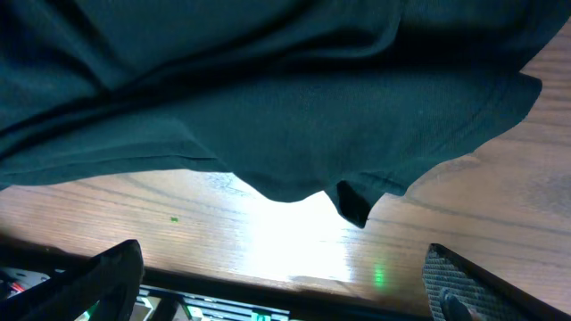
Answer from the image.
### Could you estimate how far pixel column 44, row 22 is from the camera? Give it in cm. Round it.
18 cm

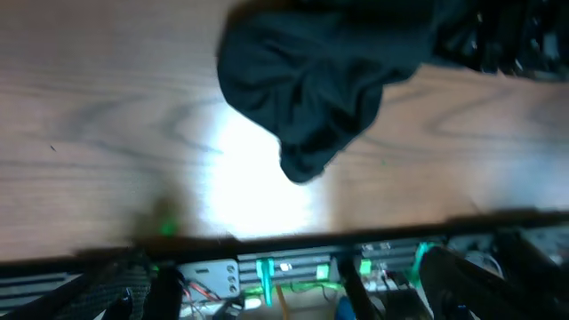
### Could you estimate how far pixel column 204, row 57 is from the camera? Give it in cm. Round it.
27 cm

